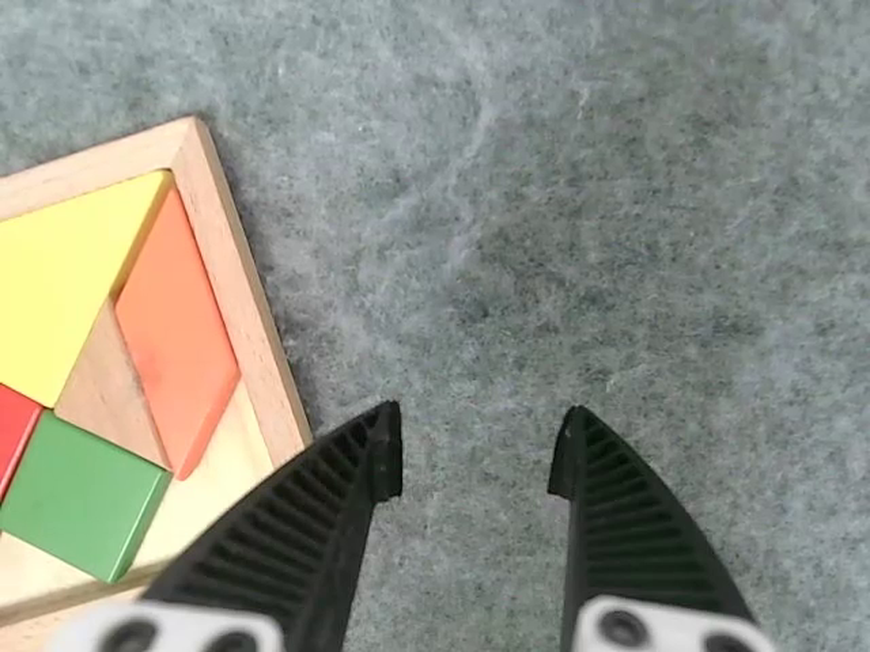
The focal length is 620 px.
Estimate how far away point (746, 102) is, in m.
0.163
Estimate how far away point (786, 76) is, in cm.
16.2
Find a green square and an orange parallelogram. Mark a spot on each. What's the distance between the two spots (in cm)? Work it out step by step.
Green square: at (82, 495), depth ≈ 17.3 cm
Orange parallelogram: at (177, 348), depth ≈ 16.7 cm
Difference in the image plane ≈ 5.0 cm
Depth difference = 17.3 - 16.7 = 0.6 cm
Total distance = √(difference in the image plane² + depth difference²) = √(5.0² + 0.6²) = 5.0 cm
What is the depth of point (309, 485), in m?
0.104
